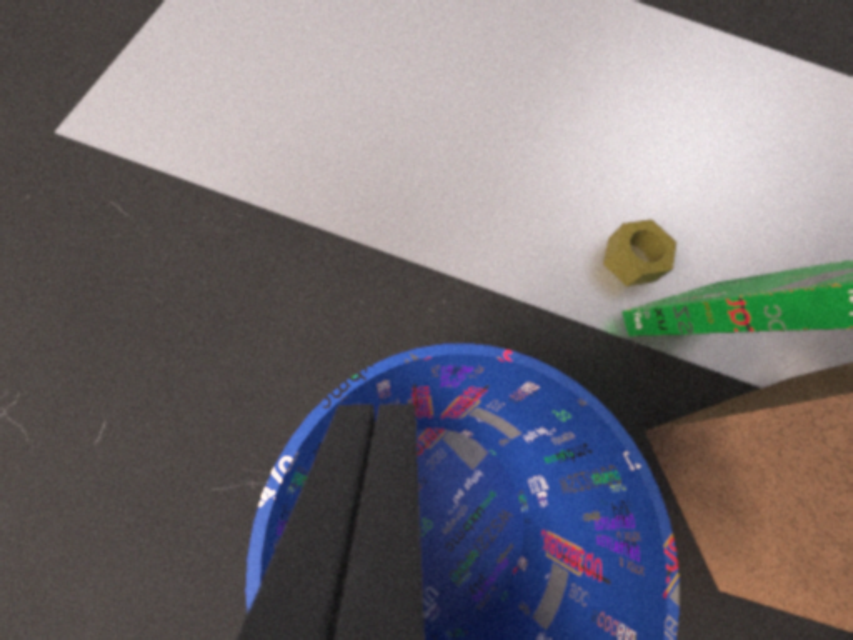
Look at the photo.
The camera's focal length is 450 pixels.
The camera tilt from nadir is 21 deg.
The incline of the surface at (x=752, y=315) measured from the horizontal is 90 deg.
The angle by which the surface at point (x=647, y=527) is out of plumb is 4 deg.
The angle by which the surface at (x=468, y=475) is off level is 0 deg.
